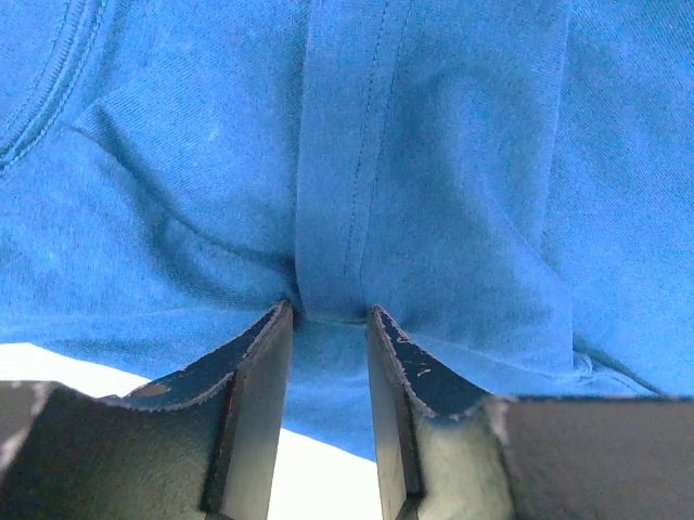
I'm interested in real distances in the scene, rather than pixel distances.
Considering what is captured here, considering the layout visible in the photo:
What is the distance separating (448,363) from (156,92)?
146mm

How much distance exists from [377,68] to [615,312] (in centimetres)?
14.4

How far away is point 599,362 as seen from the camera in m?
0.193

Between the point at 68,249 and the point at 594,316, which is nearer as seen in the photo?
the point at 68,249

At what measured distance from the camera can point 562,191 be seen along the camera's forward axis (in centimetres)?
14.9

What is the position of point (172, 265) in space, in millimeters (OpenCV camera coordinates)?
(-53, 1, 131)

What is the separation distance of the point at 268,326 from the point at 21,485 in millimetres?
86

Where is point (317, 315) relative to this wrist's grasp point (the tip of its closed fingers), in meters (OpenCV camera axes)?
(-0.005, 0.002, 0.009)

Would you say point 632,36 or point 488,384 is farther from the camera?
point 488,384

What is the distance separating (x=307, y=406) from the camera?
182mm

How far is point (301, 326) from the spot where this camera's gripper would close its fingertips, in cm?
1.9

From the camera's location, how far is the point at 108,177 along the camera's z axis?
12.3cm

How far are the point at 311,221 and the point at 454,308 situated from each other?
0.063m

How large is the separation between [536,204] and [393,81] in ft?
0.223

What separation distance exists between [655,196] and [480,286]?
74mm

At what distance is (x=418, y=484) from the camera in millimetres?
61

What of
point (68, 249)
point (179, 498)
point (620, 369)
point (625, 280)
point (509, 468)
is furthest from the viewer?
point (620, 369)

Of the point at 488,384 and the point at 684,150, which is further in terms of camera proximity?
the point at 488,384

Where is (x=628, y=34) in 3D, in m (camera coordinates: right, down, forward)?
(0.084, -0.068, 0.124)

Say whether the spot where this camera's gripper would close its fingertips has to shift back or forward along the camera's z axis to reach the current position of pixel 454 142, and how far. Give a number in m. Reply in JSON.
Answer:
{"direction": "back", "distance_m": 0.022}

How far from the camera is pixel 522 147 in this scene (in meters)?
0.138

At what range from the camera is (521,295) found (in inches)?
5.90

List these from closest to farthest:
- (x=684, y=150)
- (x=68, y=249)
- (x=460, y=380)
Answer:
(x=460, y=380) → (x=68, y=249) → (x=684, y=150)

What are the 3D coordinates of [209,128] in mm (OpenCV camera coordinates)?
(-40, -39, 124)

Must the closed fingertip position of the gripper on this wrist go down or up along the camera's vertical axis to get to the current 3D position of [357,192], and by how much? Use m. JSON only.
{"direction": "up", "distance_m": 0.040}

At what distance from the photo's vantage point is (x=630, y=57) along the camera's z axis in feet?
0.421

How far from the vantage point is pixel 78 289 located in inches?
4.76
